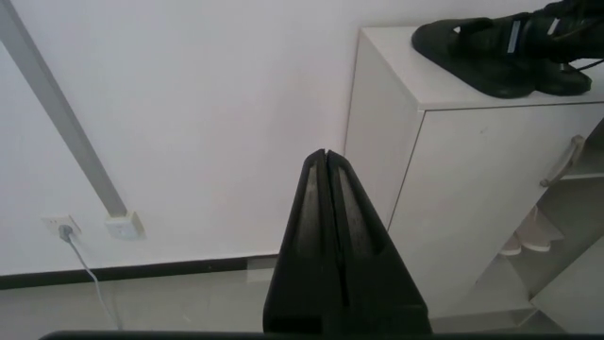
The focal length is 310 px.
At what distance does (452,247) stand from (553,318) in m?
0.53

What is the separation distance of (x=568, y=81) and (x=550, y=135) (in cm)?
7.8

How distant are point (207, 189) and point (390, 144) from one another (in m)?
0.53

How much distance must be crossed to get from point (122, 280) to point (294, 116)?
0.82 metres

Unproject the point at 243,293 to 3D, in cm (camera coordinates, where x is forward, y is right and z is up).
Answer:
(101.5, -18.9, -39.8)

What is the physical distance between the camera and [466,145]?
16.23 inches

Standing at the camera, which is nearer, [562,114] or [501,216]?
[562,114]

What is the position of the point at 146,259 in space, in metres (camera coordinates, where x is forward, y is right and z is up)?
(0.981, -0.491, -0.277)

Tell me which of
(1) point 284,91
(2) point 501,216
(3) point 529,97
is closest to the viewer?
(3) point 529,97

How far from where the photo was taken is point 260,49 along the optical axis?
613 mm

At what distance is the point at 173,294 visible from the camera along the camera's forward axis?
1.00 m

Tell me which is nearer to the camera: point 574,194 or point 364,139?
point 364,139

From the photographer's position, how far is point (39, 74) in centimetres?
58.7

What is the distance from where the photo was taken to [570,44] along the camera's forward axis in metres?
0.36

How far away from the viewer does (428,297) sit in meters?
0.76

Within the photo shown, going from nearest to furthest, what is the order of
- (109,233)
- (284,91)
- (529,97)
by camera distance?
(529,97)
(284,91)
(109,233)

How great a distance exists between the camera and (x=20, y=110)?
630 millimetres

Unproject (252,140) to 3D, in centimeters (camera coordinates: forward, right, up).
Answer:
(74.0, -11.5, 7.7)

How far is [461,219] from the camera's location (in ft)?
1.75

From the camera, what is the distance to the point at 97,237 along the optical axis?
89.3 centimetres

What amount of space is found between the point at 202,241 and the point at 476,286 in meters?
0.84

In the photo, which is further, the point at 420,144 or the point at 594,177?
the point at 594,177

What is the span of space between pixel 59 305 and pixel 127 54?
0.86m
